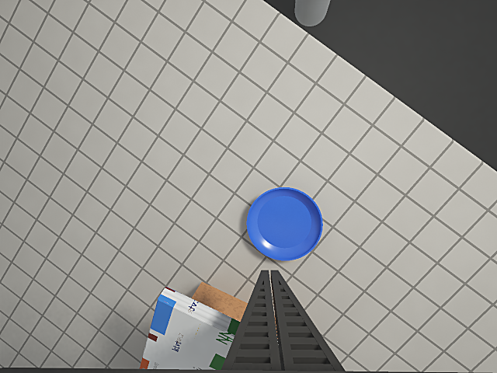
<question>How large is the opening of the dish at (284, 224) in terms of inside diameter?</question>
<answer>Approximately 5.1 cm</answer>
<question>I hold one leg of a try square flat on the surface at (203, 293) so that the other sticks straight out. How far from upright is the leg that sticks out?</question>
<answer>Approximately 90 deg</answer>
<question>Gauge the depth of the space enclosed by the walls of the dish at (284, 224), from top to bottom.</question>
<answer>Approximately 0.6 cm</answer>
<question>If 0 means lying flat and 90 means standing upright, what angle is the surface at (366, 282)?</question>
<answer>Approximately 0 deg</answer>
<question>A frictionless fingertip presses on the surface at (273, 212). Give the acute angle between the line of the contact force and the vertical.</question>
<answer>Approximately 0 deg</answer>
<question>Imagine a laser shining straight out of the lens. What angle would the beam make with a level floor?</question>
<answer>Approximately 80 deg</answer>
